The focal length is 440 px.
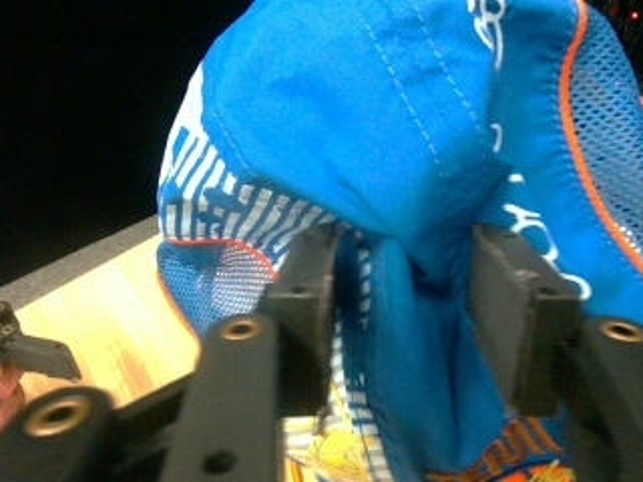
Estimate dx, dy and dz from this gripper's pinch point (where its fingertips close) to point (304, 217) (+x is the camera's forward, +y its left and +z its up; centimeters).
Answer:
(-0.4, 2.3, 1.2)

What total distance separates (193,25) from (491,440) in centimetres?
125.2

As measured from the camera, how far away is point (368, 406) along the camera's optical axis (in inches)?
4.50

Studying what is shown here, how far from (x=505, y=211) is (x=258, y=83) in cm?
6.5

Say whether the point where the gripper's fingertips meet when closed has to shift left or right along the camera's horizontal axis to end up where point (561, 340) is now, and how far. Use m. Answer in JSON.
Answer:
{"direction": "right", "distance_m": 0.020}

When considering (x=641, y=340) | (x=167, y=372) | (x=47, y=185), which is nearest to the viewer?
(x=641, y=340)

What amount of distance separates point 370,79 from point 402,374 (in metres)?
0.072

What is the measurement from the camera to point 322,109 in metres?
0.098

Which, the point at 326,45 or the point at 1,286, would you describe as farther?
the point at 1,286

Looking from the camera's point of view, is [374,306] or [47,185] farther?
[47,185]

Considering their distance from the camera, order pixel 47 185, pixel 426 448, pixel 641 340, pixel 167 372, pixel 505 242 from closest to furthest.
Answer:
pixel 641 340 → pixel 505 242 → pixel 426 448 → pixel 167 372 → pixel 47 185

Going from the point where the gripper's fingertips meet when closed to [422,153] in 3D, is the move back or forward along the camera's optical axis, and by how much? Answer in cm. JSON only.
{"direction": "back", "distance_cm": 2.1}

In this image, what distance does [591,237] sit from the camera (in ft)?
0.301

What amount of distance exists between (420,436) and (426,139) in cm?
7.7

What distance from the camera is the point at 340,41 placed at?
0.314 ft

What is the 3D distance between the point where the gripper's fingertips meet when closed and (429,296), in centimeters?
1.5

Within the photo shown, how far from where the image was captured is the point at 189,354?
0.366m

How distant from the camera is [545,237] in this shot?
9.5 centimetres

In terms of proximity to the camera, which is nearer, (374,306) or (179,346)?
(374,306)

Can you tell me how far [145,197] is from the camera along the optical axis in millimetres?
1341

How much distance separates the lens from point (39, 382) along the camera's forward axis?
0.370 meters

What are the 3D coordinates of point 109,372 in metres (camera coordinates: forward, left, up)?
(0.365, 0.169, -0.106)

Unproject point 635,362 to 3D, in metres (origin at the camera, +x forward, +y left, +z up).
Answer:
(0.056, -0.043, -0.017)

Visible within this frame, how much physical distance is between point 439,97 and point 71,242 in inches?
55.42

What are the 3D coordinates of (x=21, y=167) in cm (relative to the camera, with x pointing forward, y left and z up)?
(111.6, 72.0, 17.7)

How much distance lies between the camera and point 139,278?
446 mm

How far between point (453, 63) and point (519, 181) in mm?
30
